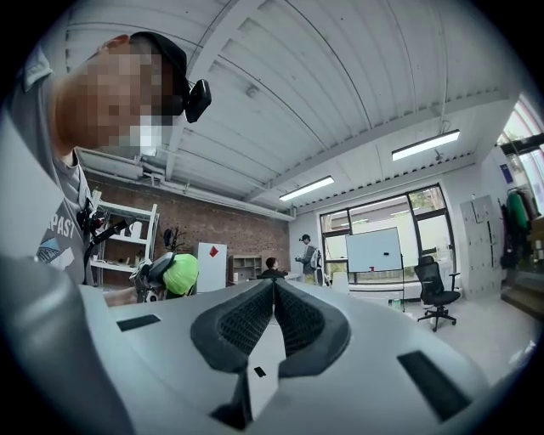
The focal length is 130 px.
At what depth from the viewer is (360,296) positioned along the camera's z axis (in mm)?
2324

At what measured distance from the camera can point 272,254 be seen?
366.0 cm

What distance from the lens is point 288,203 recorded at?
383.2cm

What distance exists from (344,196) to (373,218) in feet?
3.16

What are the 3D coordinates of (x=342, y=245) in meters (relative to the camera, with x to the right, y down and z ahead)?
(1.974, 0.773, 3.342)

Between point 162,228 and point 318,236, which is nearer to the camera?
point 162,228

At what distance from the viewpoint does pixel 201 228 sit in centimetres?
247.3

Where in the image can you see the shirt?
(50, 229)

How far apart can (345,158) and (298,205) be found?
2250 mm

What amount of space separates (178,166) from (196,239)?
1449mm

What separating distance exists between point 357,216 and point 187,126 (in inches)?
160.20

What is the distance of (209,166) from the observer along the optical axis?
2085 millimetres

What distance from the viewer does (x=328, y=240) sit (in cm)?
365.6

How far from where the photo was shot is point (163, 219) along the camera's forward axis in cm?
196.7

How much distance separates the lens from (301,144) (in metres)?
1.69

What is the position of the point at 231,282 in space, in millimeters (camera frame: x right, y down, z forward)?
(-867, 1374, 2493)

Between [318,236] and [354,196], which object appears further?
[318,236]

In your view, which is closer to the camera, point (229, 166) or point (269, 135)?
point (269, 135)
